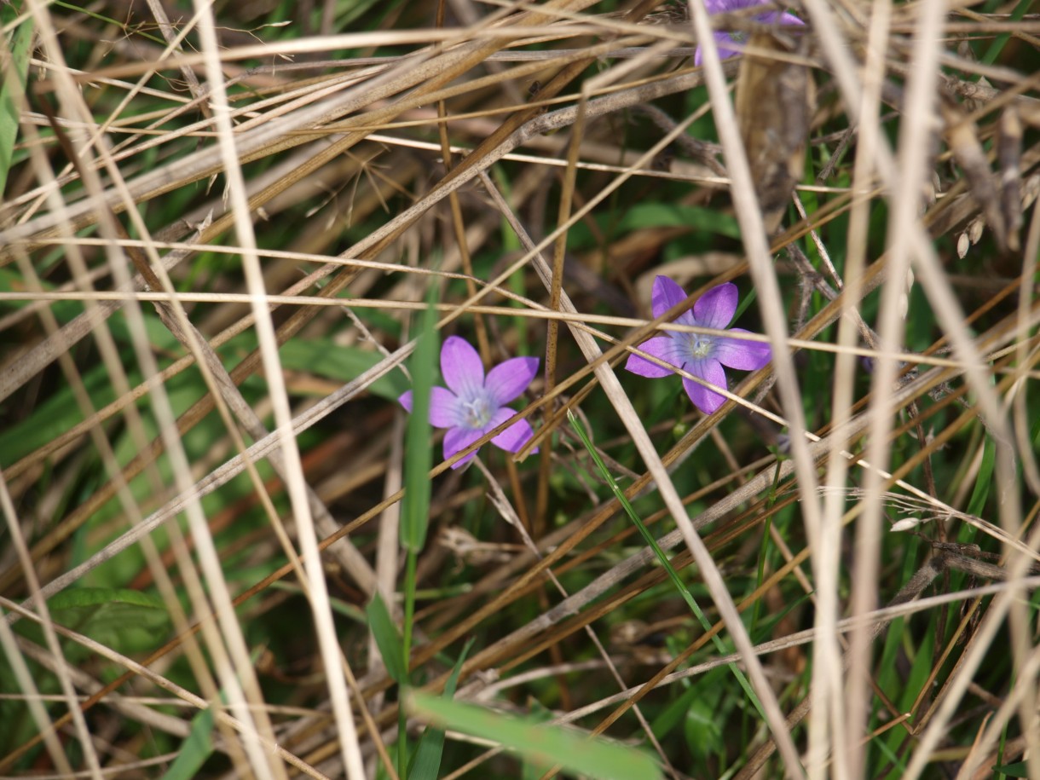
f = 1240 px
Distance of the narrow green leaf at (662, 557) relative to the purple flower at (697, 344)? Give it in cm. -> 5.4 centimetres
Tell me if the flower petal at (461, 367) is beyond 70 centimetres from the camera. (yes/no) -> no
is the purple flower at (697, 344) nearer to camera compared to the surface at (499, 563)
(yes/no) -> yes
Distance of the surface at (647, 188) relative to the flower petal at (461, 367)? Give it in cm. -> 9.2 centimetres
From this vantage point, how far off is the narrow green leaf at (662, 557)? Give it in cm. -> 23.2 centimetres
Quick one: depth of the surface at (782, 145)? Give it in cm. -> 20.7 centimetres
Tell me how far into the scene the surface at (787, 663) sits, measured from the camera. Give it in cm. -> 29.7 centimetres
Quick one: depth of the surface at (647, 188)? Give it in cm. -> 34.5 centimetres
